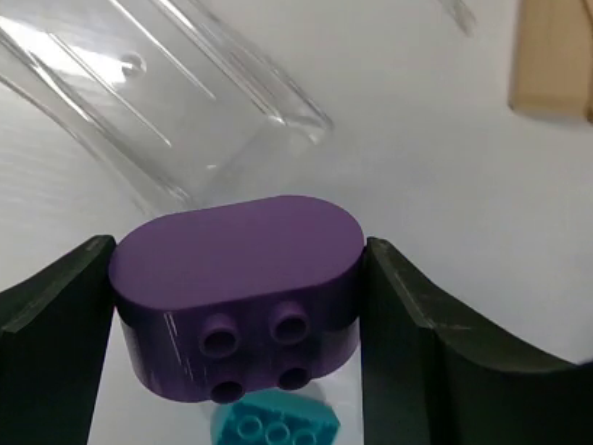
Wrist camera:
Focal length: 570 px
Prompt: Check whether the camera can see a purple rounded brick. Answer yes or no.
Response: yes

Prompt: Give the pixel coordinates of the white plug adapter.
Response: white plug adapter not found

